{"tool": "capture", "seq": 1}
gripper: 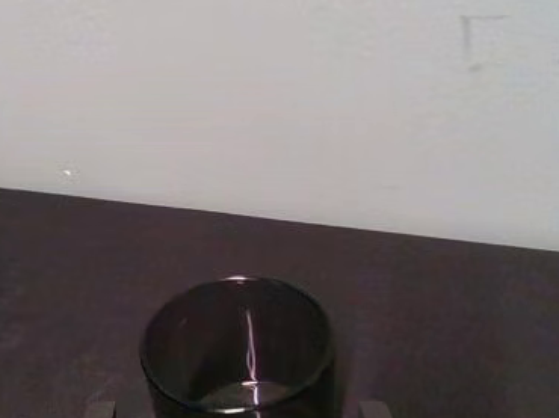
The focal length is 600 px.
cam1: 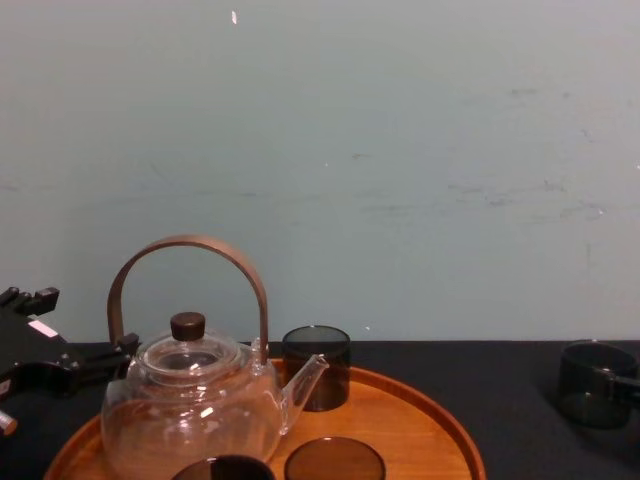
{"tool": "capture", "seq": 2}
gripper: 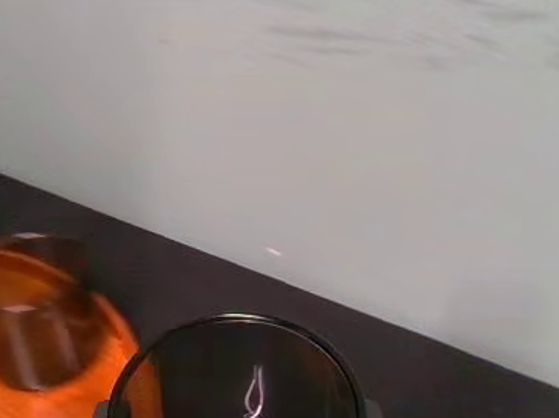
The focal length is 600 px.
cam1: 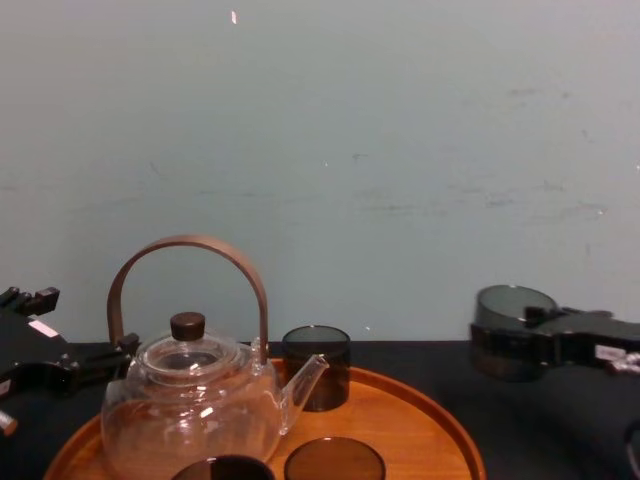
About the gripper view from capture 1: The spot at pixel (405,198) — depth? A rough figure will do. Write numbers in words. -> Thirty-six centimetres
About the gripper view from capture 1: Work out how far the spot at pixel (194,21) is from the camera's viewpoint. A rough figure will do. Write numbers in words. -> Thirty-four centimetres
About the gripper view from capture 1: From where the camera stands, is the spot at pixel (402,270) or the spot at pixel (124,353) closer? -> The spot at pixel (124,353)
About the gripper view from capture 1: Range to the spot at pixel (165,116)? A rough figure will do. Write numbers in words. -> Thirty-seven centimetres
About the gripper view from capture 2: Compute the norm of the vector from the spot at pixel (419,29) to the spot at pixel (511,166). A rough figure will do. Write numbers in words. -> Eight centimetres
